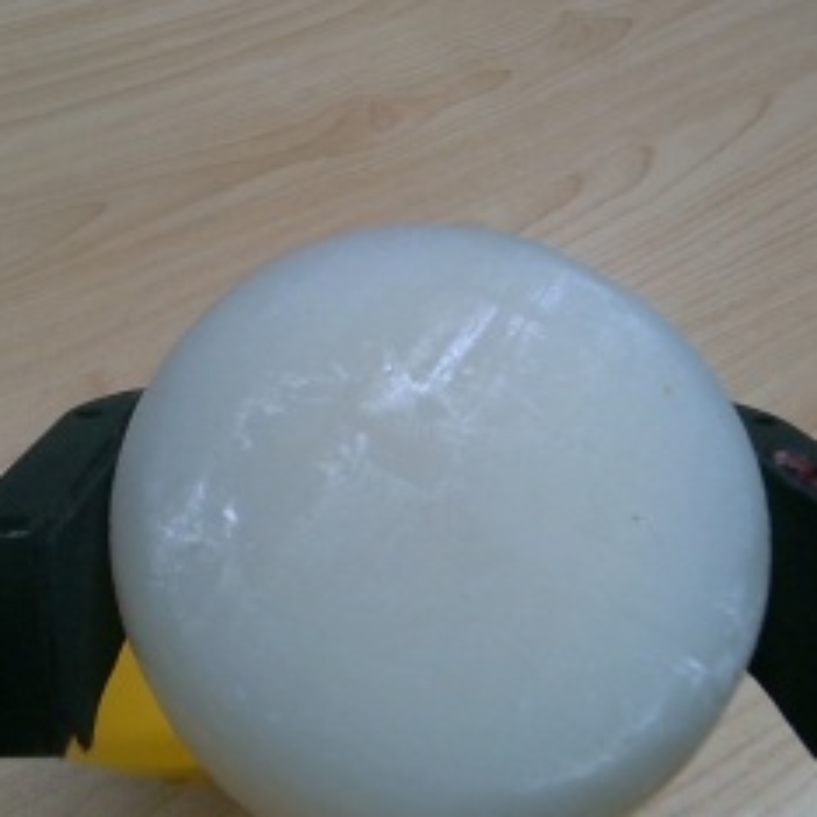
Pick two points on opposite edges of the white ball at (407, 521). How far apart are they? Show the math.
True size ≈ 5.7 cm
Edges: (113, 521), (766, 521)
Size in the image = 766 − 113 = 653 px
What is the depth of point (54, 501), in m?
0.07
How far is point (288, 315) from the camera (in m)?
0.07
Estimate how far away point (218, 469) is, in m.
0.06
